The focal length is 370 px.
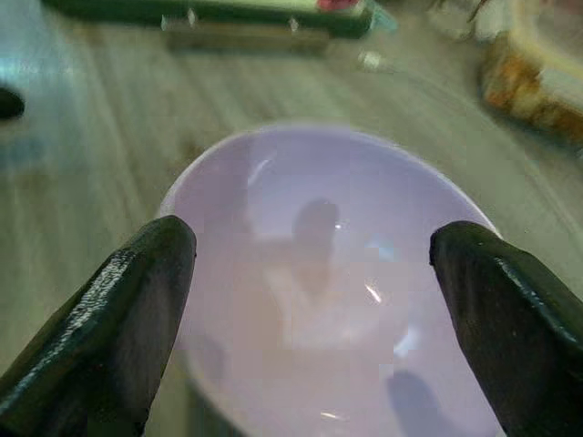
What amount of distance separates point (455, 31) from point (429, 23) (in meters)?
0.031

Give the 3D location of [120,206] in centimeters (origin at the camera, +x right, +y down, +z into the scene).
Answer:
(-8.5, -0.3, 18.4)

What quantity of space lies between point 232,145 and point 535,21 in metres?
0.324

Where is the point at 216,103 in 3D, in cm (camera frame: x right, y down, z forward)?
(-5.0, -7.4, 24.9)

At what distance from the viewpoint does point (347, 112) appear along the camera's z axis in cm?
28.3

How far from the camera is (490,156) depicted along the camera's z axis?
0.298 metres

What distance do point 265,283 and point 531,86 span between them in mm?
289

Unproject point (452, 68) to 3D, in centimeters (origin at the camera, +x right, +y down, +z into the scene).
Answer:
(16.6, -14.7, 37.3)

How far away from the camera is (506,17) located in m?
0.338

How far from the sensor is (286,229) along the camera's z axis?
17.8 cm

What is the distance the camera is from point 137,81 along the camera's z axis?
0.243 m

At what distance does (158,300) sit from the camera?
0.242 feet

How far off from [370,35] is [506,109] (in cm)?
14.8

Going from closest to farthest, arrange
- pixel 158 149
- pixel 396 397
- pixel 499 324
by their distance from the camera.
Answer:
pixel 499 324 < pixel 396 397 < pixel 158 149

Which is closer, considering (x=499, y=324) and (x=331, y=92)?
(x=499, y=324)

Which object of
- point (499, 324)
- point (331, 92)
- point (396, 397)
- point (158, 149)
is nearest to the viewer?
point (499, 324)

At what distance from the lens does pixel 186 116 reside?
0.769 feet

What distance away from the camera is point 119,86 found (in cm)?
23.6

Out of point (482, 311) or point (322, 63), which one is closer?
point (482, 311)

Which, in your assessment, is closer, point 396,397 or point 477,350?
point 477,350

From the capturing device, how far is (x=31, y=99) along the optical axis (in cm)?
21.2

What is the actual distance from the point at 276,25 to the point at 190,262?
0.272m

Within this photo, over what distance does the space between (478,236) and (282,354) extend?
99 mm
